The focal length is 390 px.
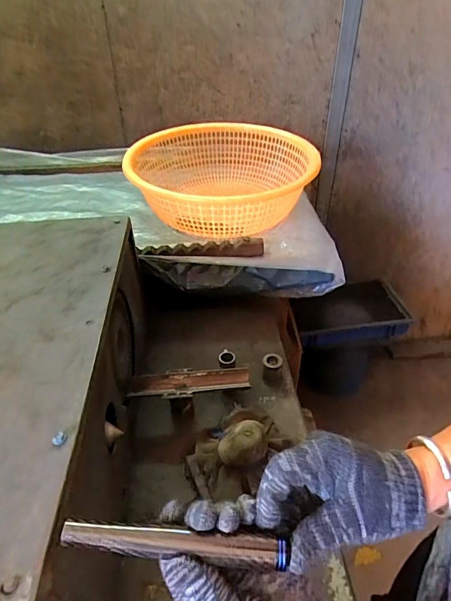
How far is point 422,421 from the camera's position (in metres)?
1.455

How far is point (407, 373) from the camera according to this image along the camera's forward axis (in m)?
1.535

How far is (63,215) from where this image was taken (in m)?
0.876

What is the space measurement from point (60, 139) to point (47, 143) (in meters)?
0.038

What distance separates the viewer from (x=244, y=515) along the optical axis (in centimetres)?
28.7

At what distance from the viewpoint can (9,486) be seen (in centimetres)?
30.8

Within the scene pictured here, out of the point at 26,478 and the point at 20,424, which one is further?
the point at 20,424

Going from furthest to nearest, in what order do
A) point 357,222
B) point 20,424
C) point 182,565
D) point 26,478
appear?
point 357,222
point 20,424
point 26,478
point 182,565

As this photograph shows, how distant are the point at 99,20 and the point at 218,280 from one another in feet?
2.259

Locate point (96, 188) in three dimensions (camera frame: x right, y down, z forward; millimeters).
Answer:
(-323, -282, 984)

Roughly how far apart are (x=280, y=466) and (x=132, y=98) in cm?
105.5

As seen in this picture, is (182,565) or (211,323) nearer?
(182,565)

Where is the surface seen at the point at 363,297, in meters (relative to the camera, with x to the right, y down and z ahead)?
(0.522, -0.012, 1.482)

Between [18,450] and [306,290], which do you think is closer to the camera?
[18,450]

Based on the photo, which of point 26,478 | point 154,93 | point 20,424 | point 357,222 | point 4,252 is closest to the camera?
point 26,478

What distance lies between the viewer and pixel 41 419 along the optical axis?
0.359 meters

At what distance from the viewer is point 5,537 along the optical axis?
0.278 metres

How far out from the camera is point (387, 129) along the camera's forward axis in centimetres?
115.9

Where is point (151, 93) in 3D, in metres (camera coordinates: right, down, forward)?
(-0.195, -0.550, 1.037)

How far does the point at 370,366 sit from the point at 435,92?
0.980m

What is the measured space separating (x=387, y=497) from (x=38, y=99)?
1165 millimetres

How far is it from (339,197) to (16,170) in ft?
3.229

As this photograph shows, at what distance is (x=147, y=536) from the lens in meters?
0.278
